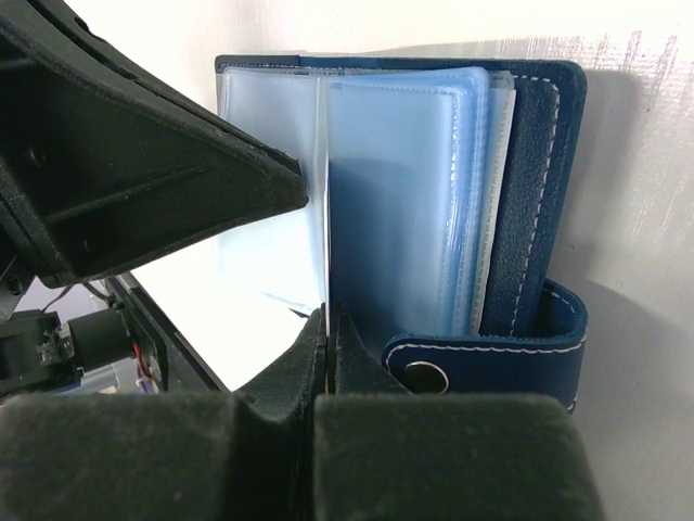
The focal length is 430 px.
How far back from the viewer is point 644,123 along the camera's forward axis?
0.262ft

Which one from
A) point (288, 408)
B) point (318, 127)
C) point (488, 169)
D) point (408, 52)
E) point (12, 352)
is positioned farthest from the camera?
point (12, 352)

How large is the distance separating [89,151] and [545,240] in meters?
0.124

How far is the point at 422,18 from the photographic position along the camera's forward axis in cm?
11.0

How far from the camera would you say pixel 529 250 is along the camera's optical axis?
9.2cm

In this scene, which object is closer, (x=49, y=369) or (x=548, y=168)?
(x=548, y=168)

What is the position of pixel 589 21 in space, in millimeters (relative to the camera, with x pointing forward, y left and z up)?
(82, -47, 47)

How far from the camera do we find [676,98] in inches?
2.97

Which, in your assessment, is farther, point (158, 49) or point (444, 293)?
point (158, 49)

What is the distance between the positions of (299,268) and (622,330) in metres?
0.113

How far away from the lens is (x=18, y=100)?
4.28 inches

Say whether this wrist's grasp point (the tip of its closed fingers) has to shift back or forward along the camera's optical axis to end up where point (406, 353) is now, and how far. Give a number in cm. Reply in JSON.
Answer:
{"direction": "back", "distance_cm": 5.7}

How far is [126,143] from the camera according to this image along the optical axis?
0.407 feet

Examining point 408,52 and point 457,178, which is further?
point 408,52

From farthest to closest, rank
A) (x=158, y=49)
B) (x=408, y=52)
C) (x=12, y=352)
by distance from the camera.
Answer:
1. (x=12, y=352)
2. (x=158, y=49)
3. (x=408, y=52)

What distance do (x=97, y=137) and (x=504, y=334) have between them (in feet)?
0.402

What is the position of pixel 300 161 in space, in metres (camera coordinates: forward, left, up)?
(0.154, 0.018, 0.037)

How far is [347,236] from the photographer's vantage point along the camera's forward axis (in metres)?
0.132

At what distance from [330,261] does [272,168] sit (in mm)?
37

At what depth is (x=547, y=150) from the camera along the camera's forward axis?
0.085 metres

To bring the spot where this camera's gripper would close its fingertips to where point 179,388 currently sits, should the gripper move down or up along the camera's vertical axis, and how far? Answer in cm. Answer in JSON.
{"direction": "down", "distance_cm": 10.6}

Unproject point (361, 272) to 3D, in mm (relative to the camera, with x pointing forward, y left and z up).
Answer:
(130, -4, -3)

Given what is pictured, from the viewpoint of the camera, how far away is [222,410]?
3.5 cm

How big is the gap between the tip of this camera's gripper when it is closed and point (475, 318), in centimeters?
5.8

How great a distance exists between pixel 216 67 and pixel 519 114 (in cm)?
14.4

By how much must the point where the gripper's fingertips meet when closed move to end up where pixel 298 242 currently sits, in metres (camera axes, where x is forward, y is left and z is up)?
(0.019, 0.014, 0.028)

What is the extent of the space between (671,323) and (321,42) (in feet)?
0.415
